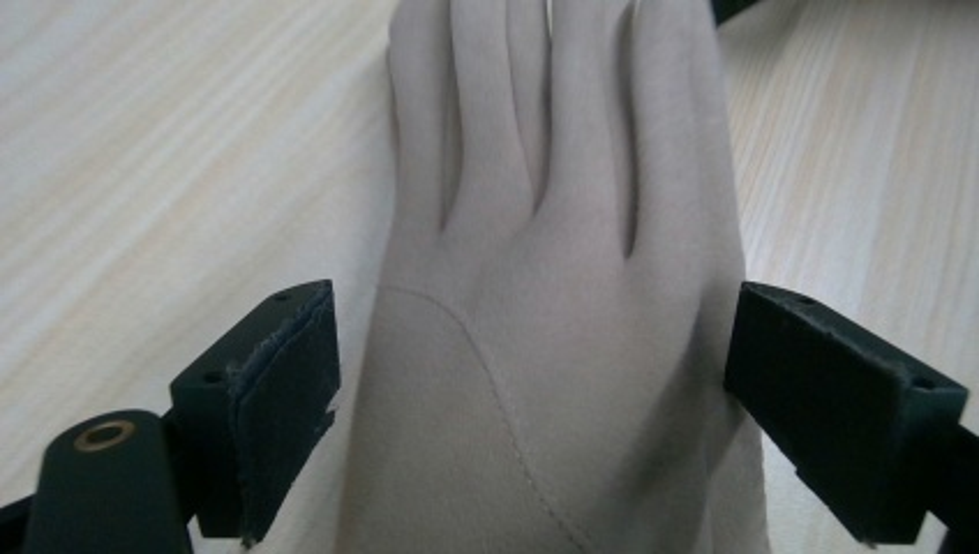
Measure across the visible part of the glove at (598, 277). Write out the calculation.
Real span ≈ 9.1 cm
Edge pixels: (379, 277), (742, 277)
Span in pixels = 742 - 379 = 363 px
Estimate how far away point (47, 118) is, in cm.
14.6
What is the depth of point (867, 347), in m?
0.070
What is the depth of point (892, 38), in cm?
18.9
